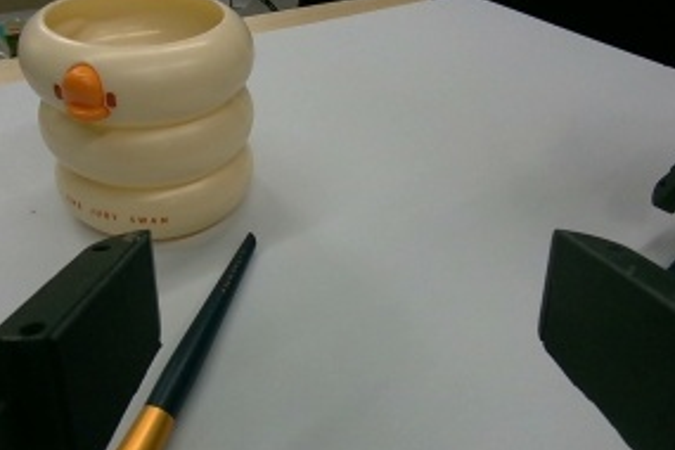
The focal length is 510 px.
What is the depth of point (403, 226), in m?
0.275
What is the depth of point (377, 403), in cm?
19.6
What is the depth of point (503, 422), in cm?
18.9
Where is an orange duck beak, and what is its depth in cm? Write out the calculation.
Position in the image: (86, 93)
Endpoints: (67, 69), (101, 120)
Span in the image = √((101 − 67)² + (120 − 69)²) = 61 px
Physical span ≈ 2.2 cm
Distance from the camera = focal length × physical span / span in the image = 510 × 2.2 / 61 = 18.4 cm
